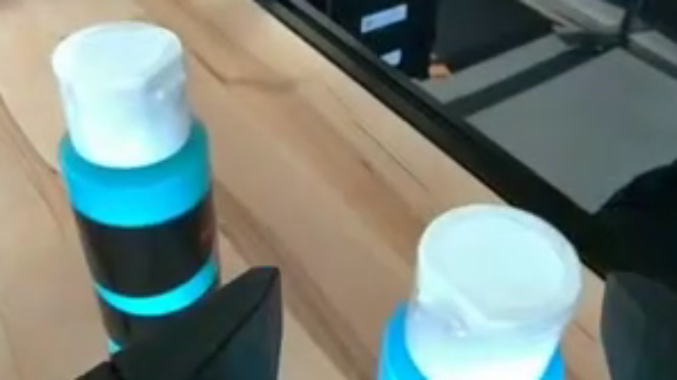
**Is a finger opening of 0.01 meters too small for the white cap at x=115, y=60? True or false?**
true

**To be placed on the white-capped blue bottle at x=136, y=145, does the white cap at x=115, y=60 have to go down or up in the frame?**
down

